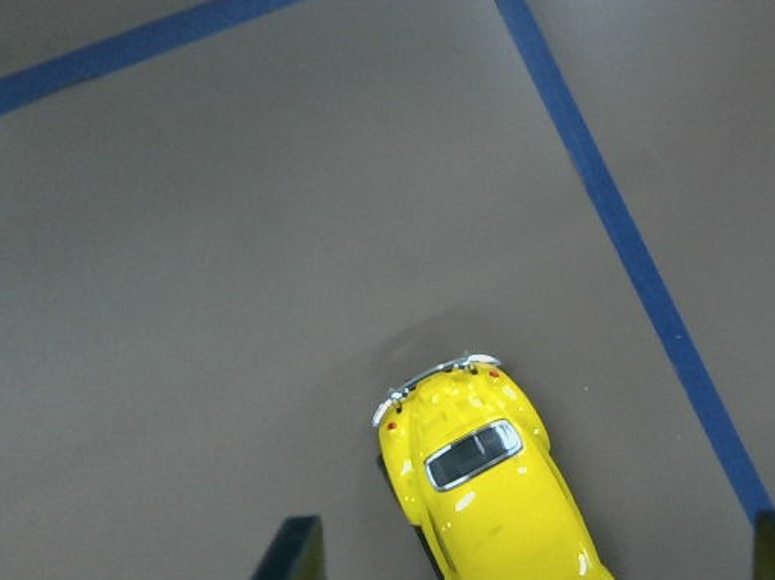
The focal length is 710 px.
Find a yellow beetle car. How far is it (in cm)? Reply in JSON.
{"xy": [469, 468], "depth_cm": 18.7}
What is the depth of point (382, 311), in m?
0.221
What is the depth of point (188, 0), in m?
0.218
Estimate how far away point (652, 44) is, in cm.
24.4
